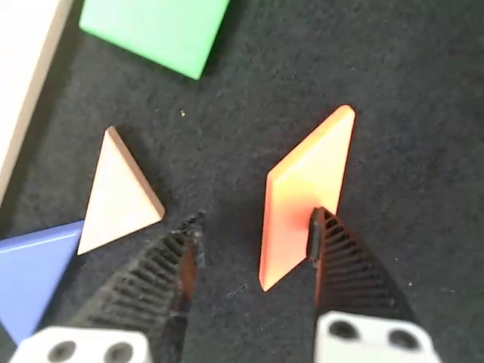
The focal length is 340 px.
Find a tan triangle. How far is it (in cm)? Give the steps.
Pixel: (117, 193)
Opposite edges: (91, 189), (164, 206)
Size in the image = √((164 - 91)² + (206 - 189)²) = 75 px
Physical size ≈ 2.5 cm
Distance from the camera = focal length × physical size / size in the image = 340 × 2.5 / 75 = 11.3 cm
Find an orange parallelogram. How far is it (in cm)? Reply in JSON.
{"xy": [306, 190], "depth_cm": 12.1}
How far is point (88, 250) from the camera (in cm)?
13.7
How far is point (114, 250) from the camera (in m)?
0.136
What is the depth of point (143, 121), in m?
0.117
